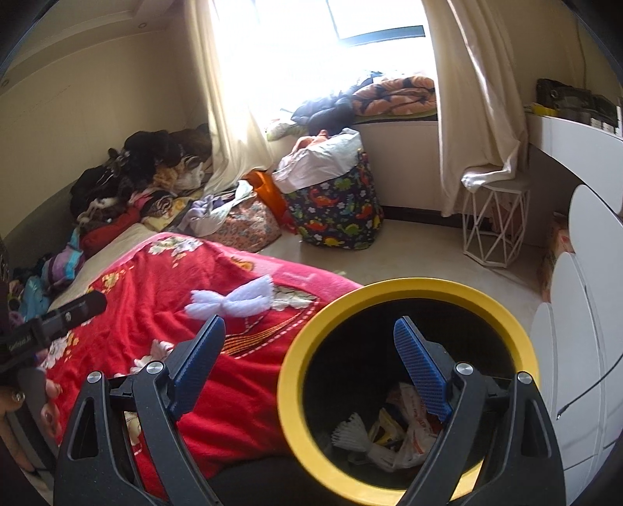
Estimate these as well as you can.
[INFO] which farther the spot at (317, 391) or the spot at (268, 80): spot at (268, 80)
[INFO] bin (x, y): (296, 362)
